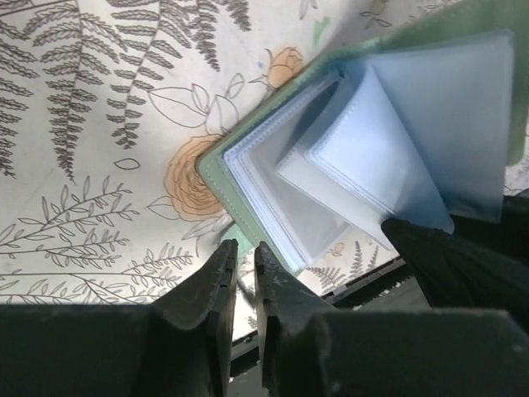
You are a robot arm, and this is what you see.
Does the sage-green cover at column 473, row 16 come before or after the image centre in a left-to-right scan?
after
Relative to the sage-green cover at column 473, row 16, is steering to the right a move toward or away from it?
toward
